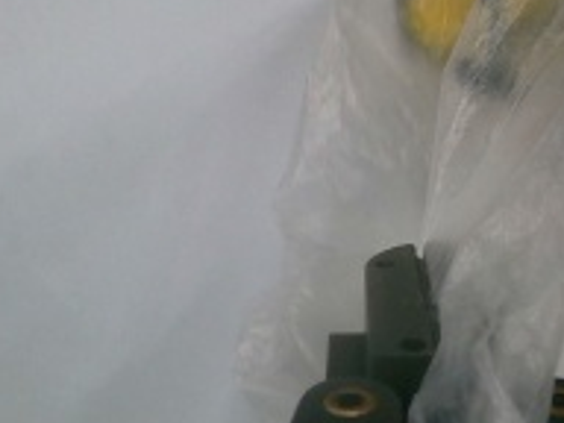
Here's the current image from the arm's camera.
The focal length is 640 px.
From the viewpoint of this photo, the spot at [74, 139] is 7 inches away.
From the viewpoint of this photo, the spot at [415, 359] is 3 inches away.
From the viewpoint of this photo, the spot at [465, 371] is 3 inches away.
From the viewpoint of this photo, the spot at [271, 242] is 7 inches away.
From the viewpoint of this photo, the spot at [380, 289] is 4 inches away.
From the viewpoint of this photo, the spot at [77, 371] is 6 inches away.
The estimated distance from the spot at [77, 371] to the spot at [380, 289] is 3 inches.
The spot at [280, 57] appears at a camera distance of 8 inches.
